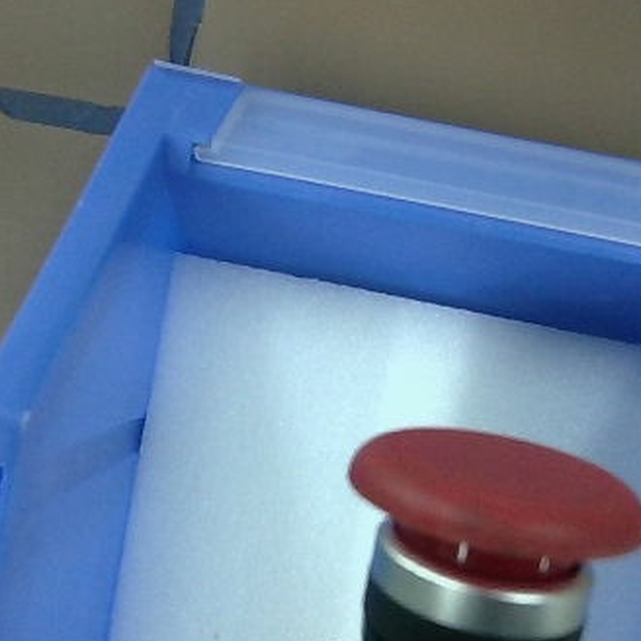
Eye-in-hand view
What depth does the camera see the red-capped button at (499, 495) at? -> 4.9 inches
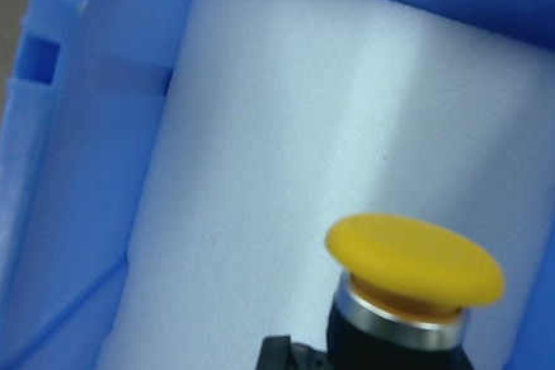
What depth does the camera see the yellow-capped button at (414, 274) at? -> 5.1 inches
